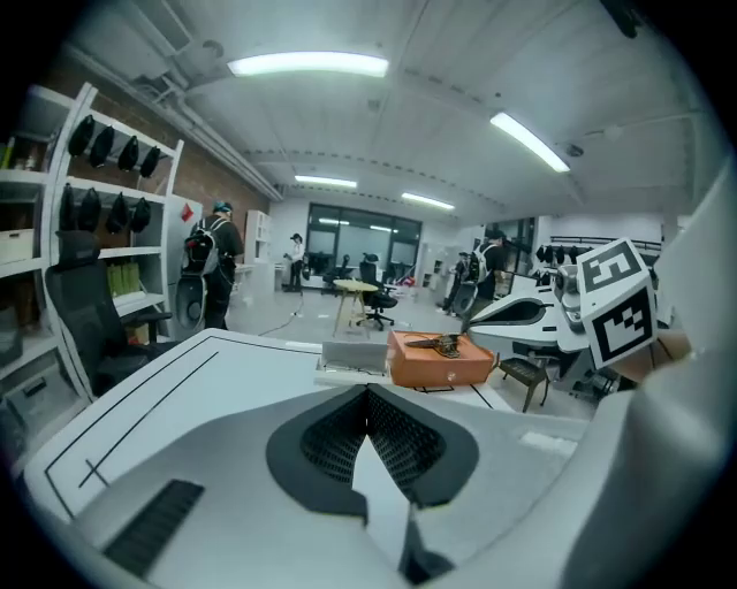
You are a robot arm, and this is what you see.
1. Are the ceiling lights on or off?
They are on.
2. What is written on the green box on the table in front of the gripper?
The box is orange, not green.
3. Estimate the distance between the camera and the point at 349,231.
I'd say 4.66 m.
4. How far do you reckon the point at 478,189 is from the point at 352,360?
Looks like 4.20 m.
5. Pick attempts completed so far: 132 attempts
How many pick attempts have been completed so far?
132 attempts
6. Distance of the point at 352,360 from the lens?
About 0.39 m from the camera.
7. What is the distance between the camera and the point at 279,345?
The point at 279,345 sits about 0.44 m away.
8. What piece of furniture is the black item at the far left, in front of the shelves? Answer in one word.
Chair
